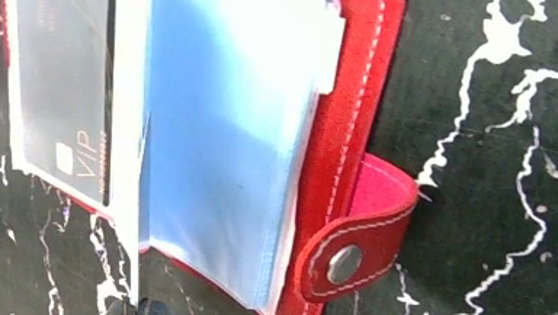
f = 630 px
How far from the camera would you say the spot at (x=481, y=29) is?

14.6cm.

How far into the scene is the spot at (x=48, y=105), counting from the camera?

23.3cm.

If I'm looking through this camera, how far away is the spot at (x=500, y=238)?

15.4cm.

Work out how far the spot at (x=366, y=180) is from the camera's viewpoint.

16.9cm.

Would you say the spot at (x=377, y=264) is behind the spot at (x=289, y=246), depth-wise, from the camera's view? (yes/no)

No.

